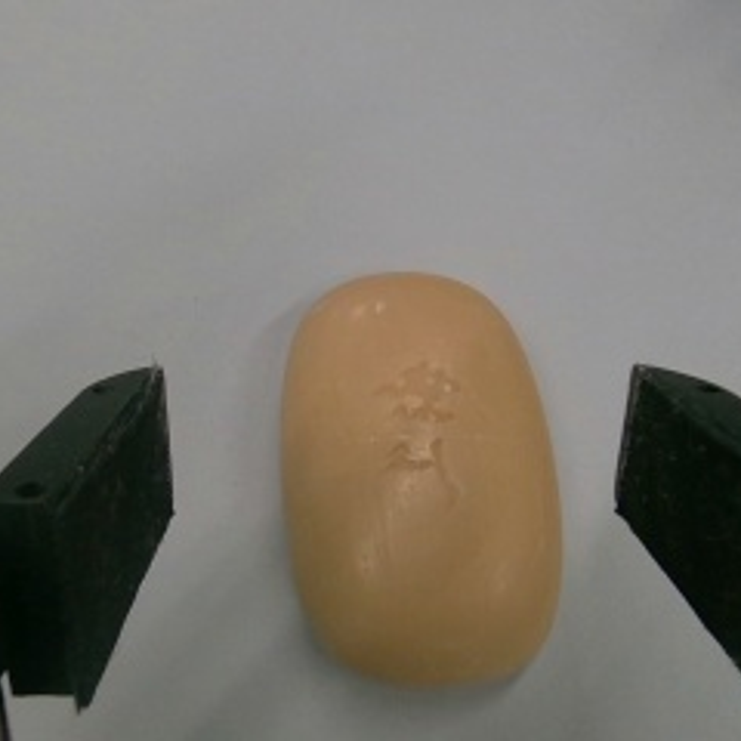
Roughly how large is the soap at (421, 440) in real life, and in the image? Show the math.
Real size ≈ 8.7 cm
Edges: (421, 273), (421, 686)
Apparent size = 686 - 273 = 413 px
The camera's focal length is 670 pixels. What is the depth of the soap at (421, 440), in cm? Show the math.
Depth = focal length · real size / apparent size = 670 · 8.7 / 413 = 14.1 cm
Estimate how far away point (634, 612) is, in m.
0.141
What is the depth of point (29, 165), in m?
0.198
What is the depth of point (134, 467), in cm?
8.6
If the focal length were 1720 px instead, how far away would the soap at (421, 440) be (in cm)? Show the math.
Depth = focal length · real size / apparent size = 1720 · 8.7 / 413 = 36.2 cm
